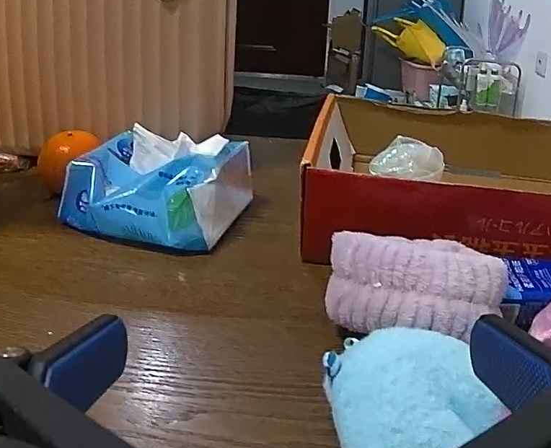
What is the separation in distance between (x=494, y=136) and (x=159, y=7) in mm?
360

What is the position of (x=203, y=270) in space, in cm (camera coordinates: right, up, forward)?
(-4.9, -3.2, 36.1)

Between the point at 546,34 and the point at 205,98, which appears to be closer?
the point at 205,98

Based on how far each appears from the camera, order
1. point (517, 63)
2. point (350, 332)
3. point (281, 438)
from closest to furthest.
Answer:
point (281, 438) < point (350, 332) < point (517, 63)

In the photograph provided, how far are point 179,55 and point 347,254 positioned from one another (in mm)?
275

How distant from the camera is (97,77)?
1.569 ft

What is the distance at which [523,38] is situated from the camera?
74.55 inches

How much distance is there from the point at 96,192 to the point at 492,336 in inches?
12.64

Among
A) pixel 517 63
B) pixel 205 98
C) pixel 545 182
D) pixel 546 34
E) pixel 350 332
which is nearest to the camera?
pixel 350 332

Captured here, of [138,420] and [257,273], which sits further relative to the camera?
[257,273]

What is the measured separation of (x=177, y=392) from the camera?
25.8 cm

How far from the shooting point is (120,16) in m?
0.452

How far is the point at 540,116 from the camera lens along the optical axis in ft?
5.713

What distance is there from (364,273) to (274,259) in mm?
112

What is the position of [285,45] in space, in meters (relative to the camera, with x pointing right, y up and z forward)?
(0.080, 1.589, 4.654)

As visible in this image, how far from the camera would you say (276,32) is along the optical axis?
4608 mm

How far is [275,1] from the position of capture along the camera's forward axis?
4480mm

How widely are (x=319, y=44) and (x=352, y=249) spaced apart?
4633mm

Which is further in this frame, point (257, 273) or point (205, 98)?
point (205, 98)

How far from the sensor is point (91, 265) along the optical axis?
358 millimetres

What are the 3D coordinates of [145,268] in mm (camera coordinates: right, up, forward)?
(-89, -30, 361)

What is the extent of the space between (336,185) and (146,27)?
244mm

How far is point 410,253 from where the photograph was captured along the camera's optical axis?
0.895 ft
